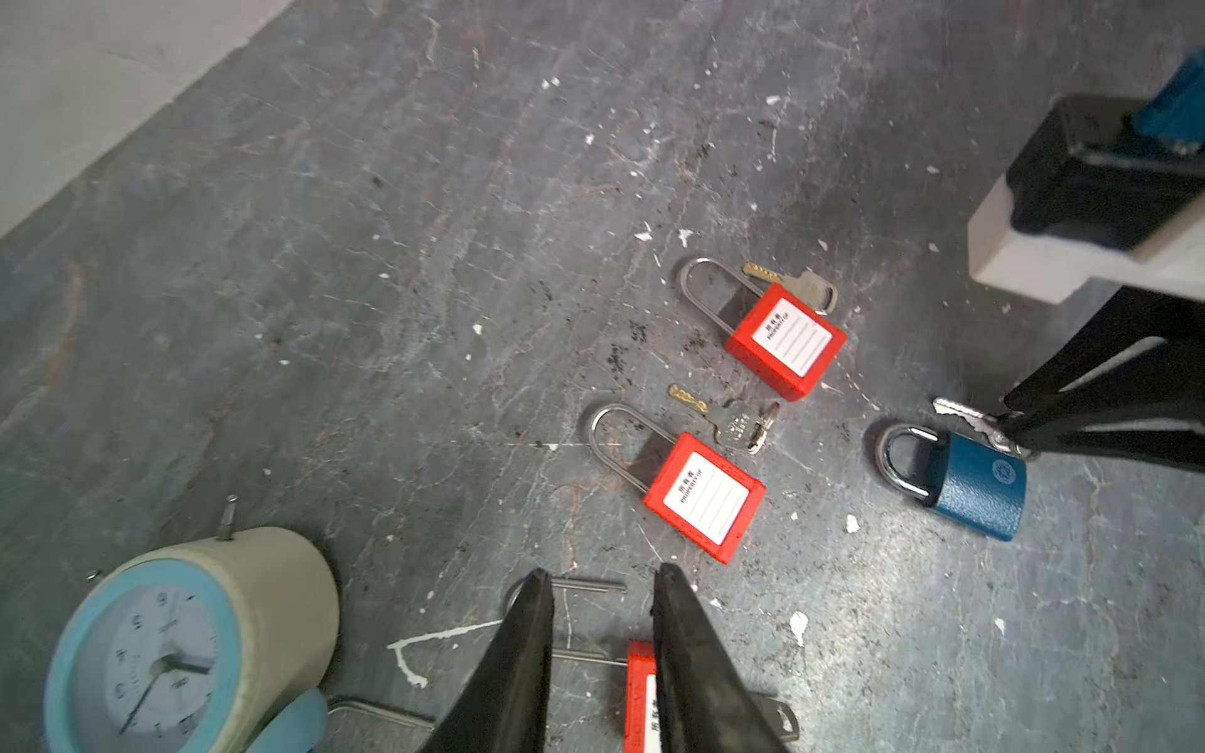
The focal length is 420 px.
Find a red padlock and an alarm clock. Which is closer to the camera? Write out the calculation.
Red padlock: at (705, 495), depth ≈ 19.6 cm
Alarm clock: at (194, 649), depth ≈ 16.5 cm
Compare the depths: 16.5 < 19.6
Closer: alarm clock
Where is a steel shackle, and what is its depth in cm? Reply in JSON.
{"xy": [700, 260], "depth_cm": 24.6}
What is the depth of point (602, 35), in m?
0.30
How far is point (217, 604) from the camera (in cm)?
16.1
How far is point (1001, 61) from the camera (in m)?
0.28
